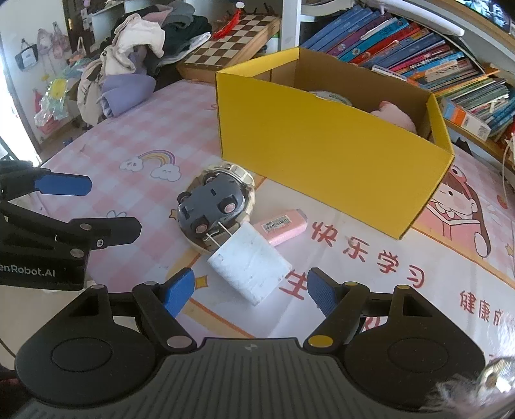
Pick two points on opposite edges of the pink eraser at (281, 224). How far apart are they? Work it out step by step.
Actual size ≈ 2.5 cm
Endpoints: (277, 215), (288, 239)
Apparent size = √((288 − 277)² + (239 − 215)²) = 26 px
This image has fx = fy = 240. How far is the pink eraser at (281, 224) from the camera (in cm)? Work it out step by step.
Distance from the camera = focal length × actual size / apparent size = 240 × 2.5 / 26 = 23.1 cm
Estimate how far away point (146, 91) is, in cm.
42.2
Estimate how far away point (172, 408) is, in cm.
3.3
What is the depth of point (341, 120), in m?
0.18
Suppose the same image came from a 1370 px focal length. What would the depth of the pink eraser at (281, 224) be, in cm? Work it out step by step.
Distance from the camera = focal length × actual size / apparent size = 1370 × 2.5 / 26 = 131.7 cm
